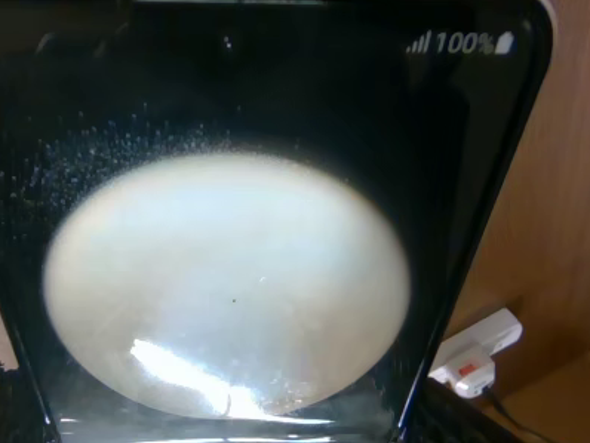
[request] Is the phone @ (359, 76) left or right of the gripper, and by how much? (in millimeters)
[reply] right 17 mm
